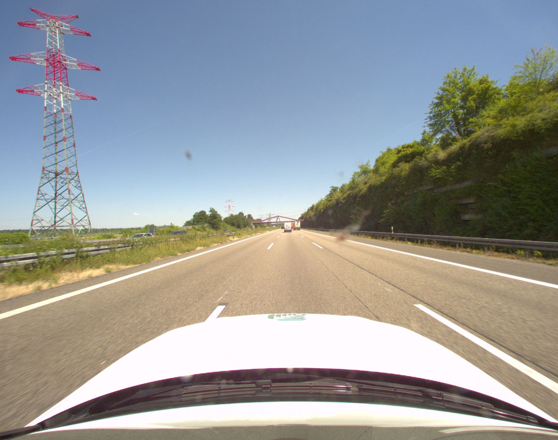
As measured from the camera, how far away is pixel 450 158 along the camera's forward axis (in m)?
19.5

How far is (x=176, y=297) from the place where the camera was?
5251mm

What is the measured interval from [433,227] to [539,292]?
56.6 feet

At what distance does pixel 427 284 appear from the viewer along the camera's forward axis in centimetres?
582

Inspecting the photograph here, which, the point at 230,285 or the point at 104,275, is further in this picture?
the point at 104,275

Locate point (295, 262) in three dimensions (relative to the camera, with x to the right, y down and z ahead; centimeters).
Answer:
(70, 177, 984)

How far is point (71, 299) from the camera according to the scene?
5.27 meters

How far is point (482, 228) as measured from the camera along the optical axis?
15.0 meters

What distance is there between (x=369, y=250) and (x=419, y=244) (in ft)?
17.8

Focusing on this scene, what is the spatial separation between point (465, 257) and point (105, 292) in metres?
13.2

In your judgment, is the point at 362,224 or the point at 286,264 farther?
the point at 362,224

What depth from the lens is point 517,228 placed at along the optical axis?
12.4 meters

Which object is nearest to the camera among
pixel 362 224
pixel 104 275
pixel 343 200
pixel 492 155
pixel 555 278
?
pixel 555 278

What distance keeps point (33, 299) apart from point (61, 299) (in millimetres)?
589

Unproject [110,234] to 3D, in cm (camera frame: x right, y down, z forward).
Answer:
(-3986, 353, 5725)

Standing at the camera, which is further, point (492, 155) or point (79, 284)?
point (492, 155)

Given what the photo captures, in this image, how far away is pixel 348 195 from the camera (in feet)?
177

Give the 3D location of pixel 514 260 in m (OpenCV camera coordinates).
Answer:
(9.24, 1.58, 9.04)

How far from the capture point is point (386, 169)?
34.2 metres

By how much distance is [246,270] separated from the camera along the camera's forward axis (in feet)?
27.0

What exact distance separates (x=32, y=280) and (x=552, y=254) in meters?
19.0

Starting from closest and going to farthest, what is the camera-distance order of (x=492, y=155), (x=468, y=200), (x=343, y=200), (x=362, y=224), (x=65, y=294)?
(x=65, y=294), (x=492, y=155), (x=468, y=200), (x=362, y=224), (x=343, y=200)

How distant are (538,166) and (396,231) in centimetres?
1402
